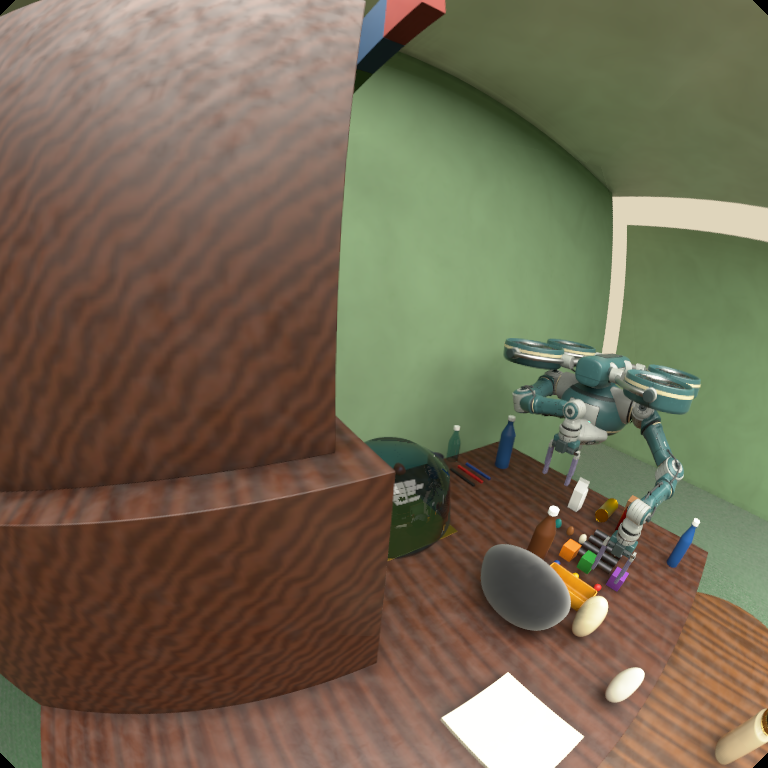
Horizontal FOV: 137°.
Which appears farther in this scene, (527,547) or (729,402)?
(729,402)

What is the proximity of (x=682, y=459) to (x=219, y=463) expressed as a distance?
4150 mm

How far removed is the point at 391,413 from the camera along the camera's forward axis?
1.407 m

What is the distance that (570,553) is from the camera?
81.9 cm

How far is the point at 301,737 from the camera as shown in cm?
33.3

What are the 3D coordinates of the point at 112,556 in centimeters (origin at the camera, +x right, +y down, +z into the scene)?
(-29.3, 18.6, 22.2)

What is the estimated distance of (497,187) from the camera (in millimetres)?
1361

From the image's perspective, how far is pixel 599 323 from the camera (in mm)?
2282

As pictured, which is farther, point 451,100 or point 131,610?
point 451,100

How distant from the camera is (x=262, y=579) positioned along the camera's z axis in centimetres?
32.6

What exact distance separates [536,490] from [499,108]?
198.4 cm

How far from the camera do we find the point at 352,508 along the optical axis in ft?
1.191

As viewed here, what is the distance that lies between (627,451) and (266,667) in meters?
4.154

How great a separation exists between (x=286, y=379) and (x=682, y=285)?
396.1 centimetres

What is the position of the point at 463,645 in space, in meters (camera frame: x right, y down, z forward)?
(0.193, 0.635, 0.581)

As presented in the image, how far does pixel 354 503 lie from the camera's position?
0.362 metres

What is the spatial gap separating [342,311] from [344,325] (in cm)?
5.4

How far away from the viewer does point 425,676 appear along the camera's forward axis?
50.2cm

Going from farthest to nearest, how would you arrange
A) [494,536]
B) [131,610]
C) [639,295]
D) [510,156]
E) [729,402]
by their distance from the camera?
[639,295], [729,402], [510,156], [494,536], [131,610]

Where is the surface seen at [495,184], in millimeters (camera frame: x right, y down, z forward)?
(568, -1017, 1349)

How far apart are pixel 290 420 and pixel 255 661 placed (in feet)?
1.409

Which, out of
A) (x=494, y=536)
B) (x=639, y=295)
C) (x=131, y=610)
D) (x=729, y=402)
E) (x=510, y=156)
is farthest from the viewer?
(x=639, y=295)

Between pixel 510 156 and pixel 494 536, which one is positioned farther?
pixel 510 156
